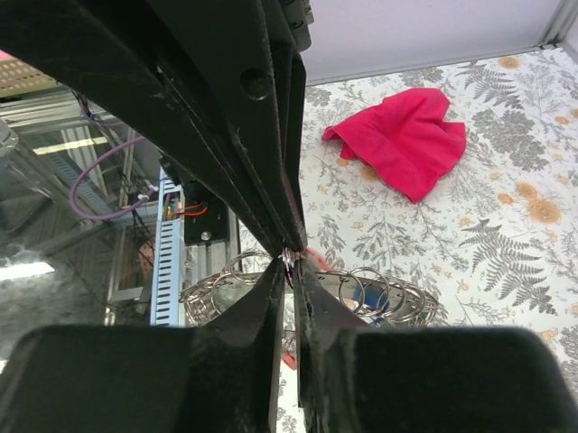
Operator: Work out how far point (86, 317) is from the camera's viewpoint.
Robot: 50.0 centimeters.
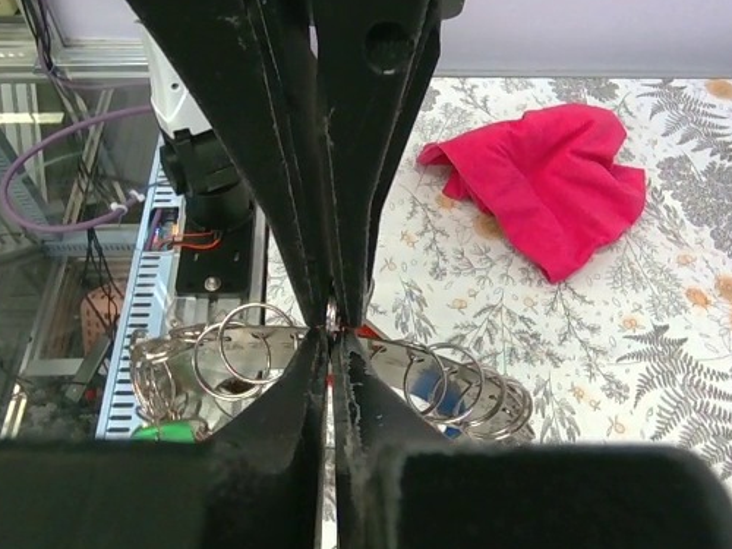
Operator: Work out how far point (627, 368) is from the camera's viewpoint.
Robot: 52.7 centimeters.
